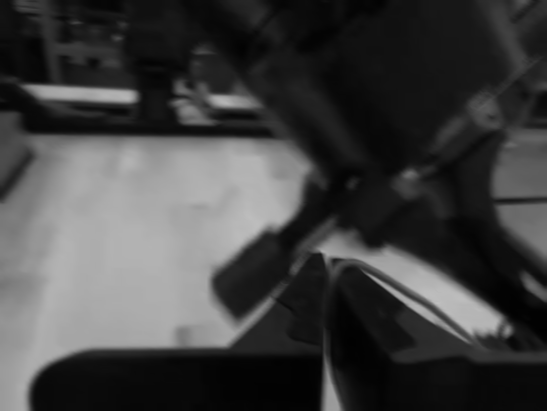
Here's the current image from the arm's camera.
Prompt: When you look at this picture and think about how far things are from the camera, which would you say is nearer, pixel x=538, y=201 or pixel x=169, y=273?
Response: pixel x=169, y=273

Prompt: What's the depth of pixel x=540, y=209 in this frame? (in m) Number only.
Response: 2.125

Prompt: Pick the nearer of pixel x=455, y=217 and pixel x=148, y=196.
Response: pixel x=455, y=217

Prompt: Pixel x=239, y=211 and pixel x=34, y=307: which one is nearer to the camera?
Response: pixel x=34, y=307

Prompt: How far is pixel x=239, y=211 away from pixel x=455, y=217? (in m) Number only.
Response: 0.276

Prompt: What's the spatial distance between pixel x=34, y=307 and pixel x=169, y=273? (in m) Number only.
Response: 0.096

